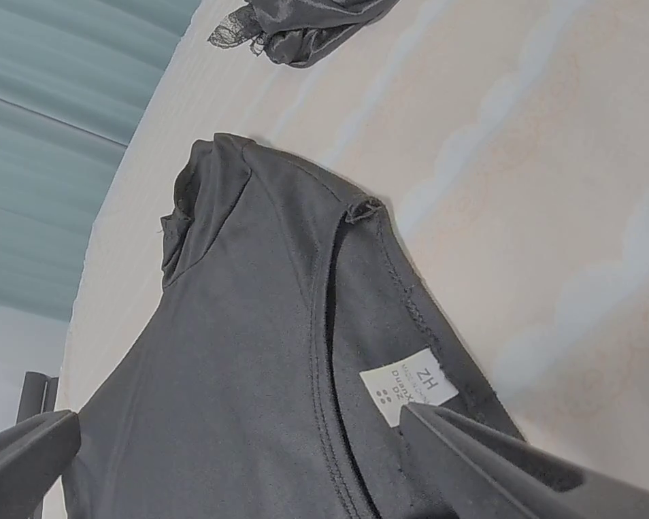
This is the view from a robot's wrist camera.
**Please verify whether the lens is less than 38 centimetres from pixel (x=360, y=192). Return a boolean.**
true

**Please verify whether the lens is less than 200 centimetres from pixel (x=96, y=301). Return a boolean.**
true

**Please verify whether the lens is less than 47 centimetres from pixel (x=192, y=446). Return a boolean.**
true

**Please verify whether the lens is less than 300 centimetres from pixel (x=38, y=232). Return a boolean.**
true

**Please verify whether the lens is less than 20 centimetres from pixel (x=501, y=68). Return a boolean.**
true

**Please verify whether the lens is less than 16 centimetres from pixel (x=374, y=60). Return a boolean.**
false

